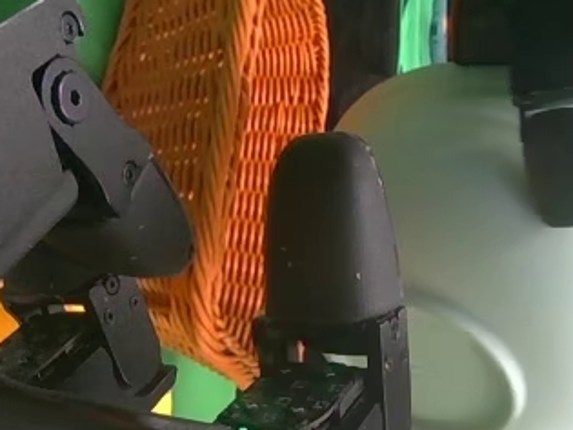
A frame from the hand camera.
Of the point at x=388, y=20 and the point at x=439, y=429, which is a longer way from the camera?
The point at x=388, y=20

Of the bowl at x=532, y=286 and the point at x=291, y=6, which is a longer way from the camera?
The point at x=291, y=6

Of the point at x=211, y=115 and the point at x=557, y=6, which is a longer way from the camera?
The point at x=211, y=115

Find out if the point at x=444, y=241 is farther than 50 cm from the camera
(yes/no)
No

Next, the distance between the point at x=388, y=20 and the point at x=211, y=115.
Approx. 77.6 cm

